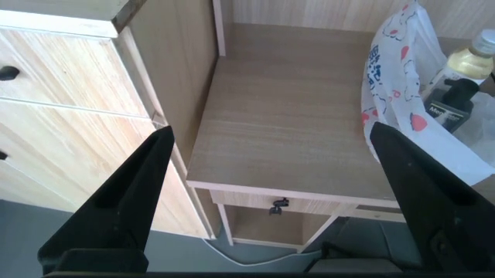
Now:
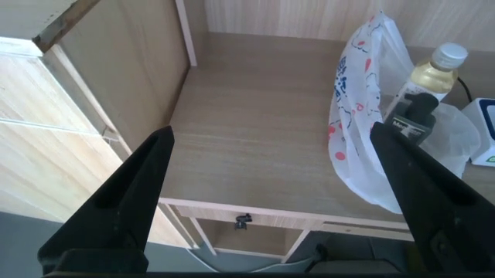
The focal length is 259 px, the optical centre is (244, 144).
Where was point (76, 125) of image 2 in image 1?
[128, 109]
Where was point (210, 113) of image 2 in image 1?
[243, 101]
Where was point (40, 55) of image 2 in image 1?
[115, 36]
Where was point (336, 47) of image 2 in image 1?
[361, 38]
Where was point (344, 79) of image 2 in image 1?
[378, 67]
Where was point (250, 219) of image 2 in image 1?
[286, 204]
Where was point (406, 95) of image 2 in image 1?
[446, 80]
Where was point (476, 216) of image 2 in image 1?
on the gripper
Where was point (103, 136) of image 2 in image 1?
[152, 120]
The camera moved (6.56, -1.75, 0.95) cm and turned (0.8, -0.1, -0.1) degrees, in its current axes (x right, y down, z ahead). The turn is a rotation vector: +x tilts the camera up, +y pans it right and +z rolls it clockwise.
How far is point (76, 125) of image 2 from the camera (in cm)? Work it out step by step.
In image 1: (128, 109)
Lens distortion: small
With the camera's turn undone = (128, 109) rotated by (-0.8, 0.1, 0.1) degrees = (129, 113)
Shift in x = 129 - 76 = 53 px
Pixels from centre = 129 - 244 = -115 px
Depth = (focal length × move right - pixels from centre × move ahead) / shift = (259 × 6.56 - (-115) × 0.95) / 53 = (1699.04 - (-109.25)) / 53 = 1808.29 / 53 = 34.1 cm
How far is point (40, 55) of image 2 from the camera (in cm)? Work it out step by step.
In image 1: (115, 36)
Lens distortion: small
With the camera's turn undone = (115, 36) rotated by (-0.8, 0.1, 0.1) degrees = (116, 40)
Shift in x = 116 - 40 = 76 px
Pixels from centre = 116 - 244 = -128 px
Depth = (focal length × move right - pixels from centre × move ahead) / shift = (259 × 6.56 - (-128) × 0.95) / 76 = (1699.04 - (-121.6)) / 76 = 1820.64 / 76 = 24.0 cm
